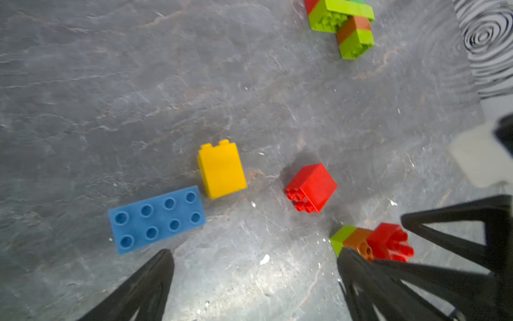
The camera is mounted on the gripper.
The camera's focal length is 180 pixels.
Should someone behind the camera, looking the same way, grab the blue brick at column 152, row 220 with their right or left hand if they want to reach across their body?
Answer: Right.
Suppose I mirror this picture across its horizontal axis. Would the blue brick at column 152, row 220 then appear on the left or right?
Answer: Left.
